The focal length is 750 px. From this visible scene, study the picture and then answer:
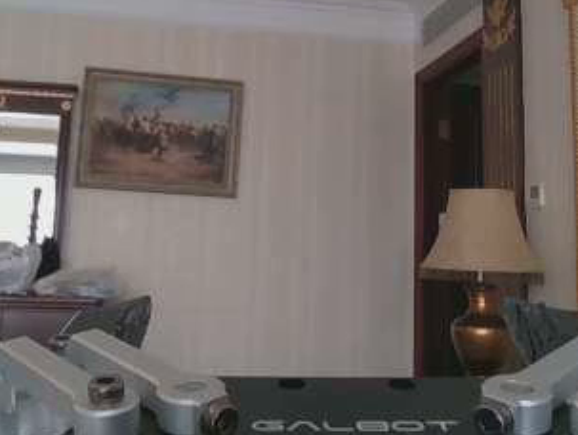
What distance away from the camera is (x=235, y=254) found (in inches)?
151.46

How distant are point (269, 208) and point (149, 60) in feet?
3.26

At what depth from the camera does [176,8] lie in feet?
12.70

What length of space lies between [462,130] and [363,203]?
656 mm

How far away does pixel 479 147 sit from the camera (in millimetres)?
3863

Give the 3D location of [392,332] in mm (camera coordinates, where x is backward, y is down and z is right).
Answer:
(-3971, 594, 537)

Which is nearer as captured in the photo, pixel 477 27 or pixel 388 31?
pixel 477 27

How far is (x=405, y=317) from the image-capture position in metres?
3.99

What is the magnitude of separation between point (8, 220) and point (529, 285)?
238.1 centimetres

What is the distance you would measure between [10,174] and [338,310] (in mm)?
1770

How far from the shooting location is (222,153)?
3.86 metres

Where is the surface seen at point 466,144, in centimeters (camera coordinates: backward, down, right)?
(-395.6, -39.5, 94.5)

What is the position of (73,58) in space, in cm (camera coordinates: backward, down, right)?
(-375.3, -81.5, -110.0)

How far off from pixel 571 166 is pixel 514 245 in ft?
1.09

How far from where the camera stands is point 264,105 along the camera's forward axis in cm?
392.9

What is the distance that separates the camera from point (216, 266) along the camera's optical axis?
382.2 cm

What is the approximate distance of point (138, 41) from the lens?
3.82 metres

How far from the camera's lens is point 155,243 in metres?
3.77

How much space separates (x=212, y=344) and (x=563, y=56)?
7.107 ft
